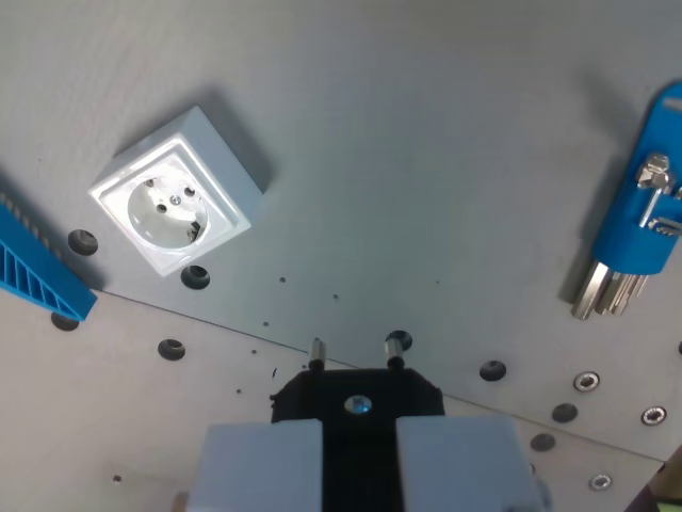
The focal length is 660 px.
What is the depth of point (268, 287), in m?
0.414
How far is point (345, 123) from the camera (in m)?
0.365
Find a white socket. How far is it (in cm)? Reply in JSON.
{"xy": [178, 192], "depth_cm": 34.9}
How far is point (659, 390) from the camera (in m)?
0.456
